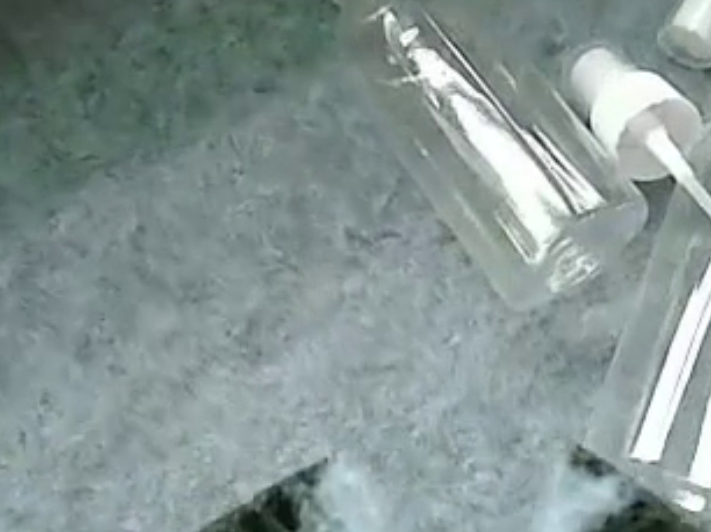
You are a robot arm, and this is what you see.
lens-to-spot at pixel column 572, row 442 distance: 0.263 metres
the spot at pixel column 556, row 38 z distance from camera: 0.307 metres
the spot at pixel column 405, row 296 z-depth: 0.287 metres
